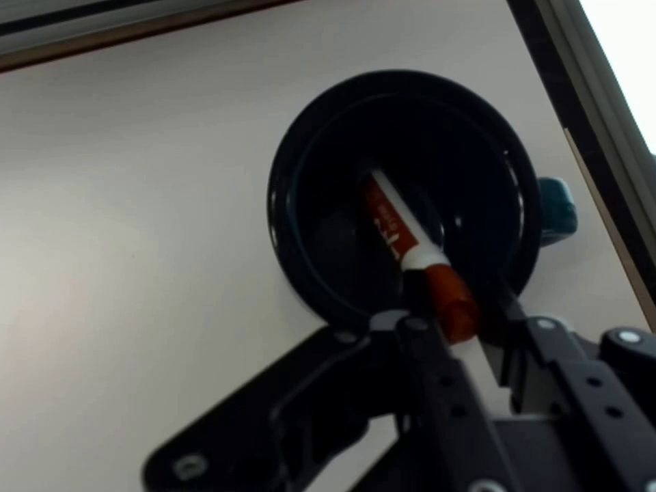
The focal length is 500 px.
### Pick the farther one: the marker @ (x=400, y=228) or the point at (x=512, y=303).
The marker @ (x=400, y=228).

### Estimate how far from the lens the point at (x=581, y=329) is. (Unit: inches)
10.9 in.

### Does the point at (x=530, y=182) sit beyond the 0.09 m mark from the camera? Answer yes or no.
Yes.

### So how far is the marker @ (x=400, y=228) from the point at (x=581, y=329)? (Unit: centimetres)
15.6 cm.

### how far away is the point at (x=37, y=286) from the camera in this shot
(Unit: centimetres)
25.0 cm.

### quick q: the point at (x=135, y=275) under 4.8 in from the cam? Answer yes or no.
No.

